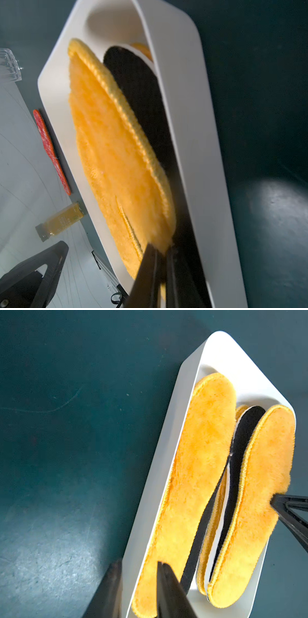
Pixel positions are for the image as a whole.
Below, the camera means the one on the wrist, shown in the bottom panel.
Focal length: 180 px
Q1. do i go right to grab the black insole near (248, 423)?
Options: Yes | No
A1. Yes

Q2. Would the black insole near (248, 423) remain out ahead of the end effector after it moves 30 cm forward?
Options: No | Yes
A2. No

